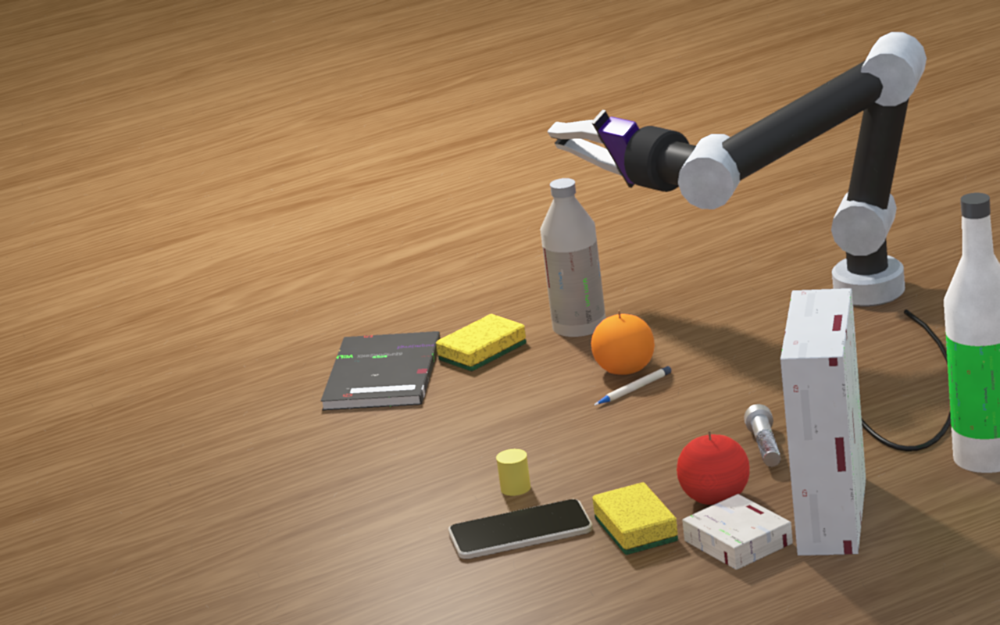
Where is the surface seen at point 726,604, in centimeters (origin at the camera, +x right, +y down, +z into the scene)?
(22.6, 29.2, 283.3)

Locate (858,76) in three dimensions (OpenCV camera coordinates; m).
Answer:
(0.417, -0.275, 3.302)

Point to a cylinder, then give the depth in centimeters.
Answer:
[513, 472], 308.4 centimeters

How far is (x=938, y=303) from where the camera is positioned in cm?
341.2

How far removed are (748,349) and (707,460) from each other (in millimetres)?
398

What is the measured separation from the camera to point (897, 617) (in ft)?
9.094

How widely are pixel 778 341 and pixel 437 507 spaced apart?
51.9 centimetres

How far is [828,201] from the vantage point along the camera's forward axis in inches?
147.11

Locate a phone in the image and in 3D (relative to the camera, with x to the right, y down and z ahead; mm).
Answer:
(519, 529), at (21, 230, 3008)

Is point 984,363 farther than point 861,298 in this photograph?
No

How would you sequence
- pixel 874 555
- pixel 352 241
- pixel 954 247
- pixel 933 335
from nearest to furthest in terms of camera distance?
pixel 874 555 → pixel 933 335 → pixel 954 247 → pixel 352 241

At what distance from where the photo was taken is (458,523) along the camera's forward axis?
9.964 ft

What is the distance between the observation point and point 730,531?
291.2cm

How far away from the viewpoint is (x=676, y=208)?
3.779 meters

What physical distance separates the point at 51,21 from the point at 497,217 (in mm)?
1344

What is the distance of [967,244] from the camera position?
2936mm

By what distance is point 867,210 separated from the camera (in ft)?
11.080

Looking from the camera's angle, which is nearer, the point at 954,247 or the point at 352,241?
the point at 954,247

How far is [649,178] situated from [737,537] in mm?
588
